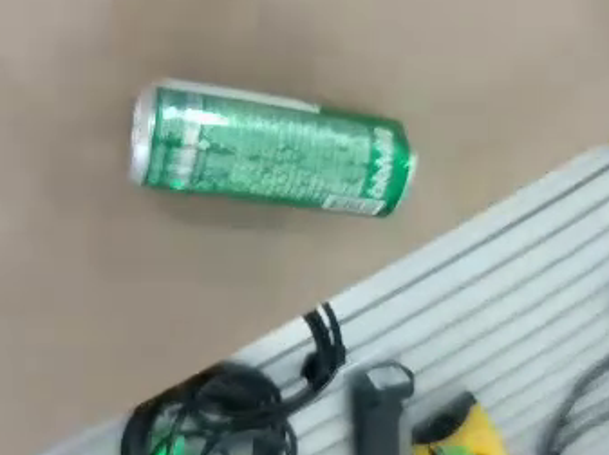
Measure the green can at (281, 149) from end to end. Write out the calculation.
Physical size ≈ 13.3 cm
Endpoints: (131, 130), (415, 166)
Apparent size = √((415 − 131)² + (166 − 130)²) = 286 px
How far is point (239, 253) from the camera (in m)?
0.35
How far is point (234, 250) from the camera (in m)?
0.35
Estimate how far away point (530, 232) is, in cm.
52.8
